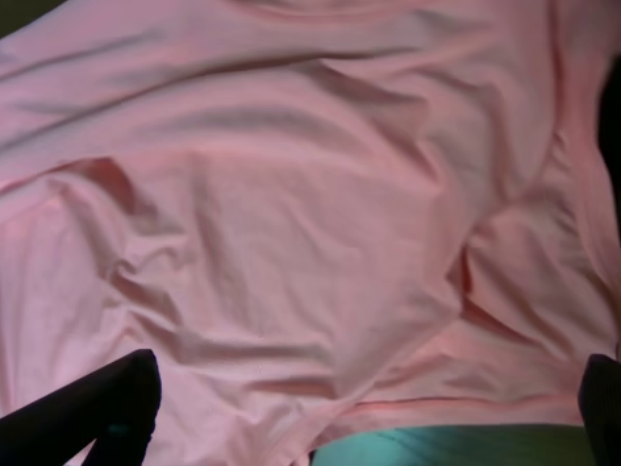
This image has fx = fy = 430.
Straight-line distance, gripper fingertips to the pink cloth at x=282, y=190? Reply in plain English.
From the end effector fingertips to the pink cloth at x=282, y=190 it is 23.8 cm.
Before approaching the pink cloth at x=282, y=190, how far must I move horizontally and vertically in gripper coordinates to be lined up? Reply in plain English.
In the gripper's frame, pointing the fingers straight at the pink cloth at x=282, y=190 calls for a shift of 6.6 cm left and 3.3 cm down.
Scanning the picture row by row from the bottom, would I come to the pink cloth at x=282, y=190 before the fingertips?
No.
